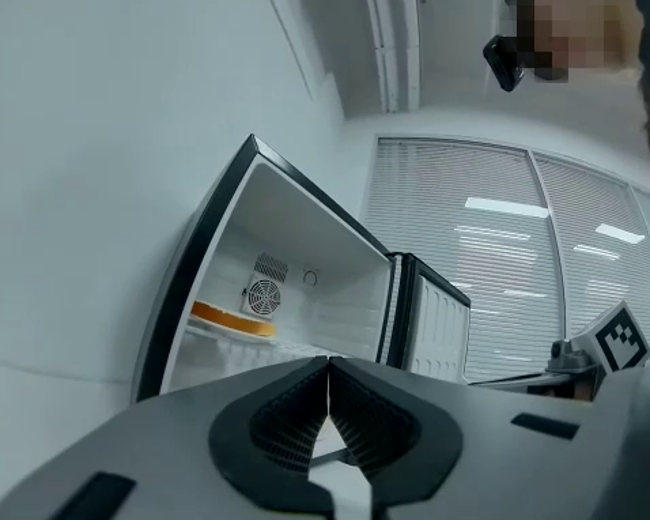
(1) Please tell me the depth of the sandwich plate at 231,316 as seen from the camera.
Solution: 248 millimeters
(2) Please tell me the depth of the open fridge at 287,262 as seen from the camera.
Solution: 527 millimeters
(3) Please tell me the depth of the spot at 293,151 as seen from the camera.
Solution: 871 millimeters
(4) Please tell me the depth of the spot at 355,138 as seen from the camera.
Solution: 1391 millimeters
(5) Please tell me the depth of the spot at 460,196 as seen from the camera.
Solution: 1096 millimeters
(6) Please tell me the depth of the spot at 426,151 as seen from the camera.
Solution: 1240 millimeters
